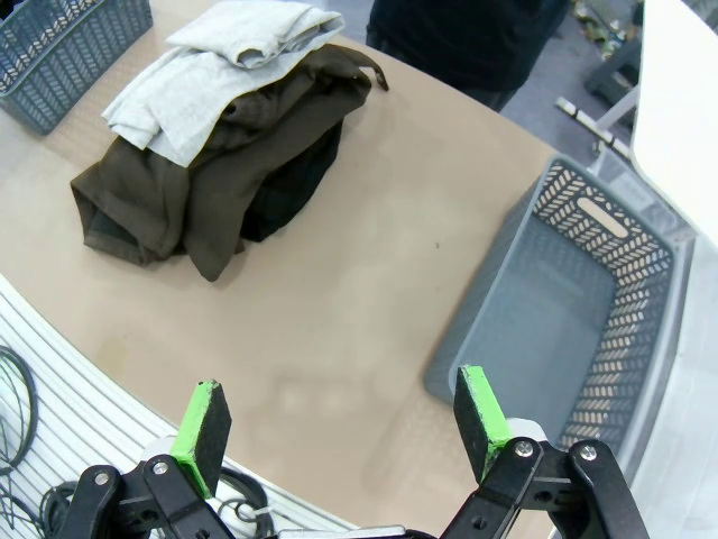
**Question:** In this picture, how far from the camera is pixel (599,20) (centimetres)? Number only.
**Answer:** 207.1

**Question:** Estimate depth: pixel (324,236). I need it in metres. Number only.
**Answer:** 0.488

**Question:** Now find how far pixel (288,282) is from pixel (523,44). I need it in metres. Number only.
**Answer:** 0.558

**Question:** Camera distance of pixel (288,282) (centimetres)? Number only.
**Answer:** 46.9

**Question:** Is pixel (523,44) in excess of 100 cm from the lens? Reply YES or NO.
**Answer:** NO

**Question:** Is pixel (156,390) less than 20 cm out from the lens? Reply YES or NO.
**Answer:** NO

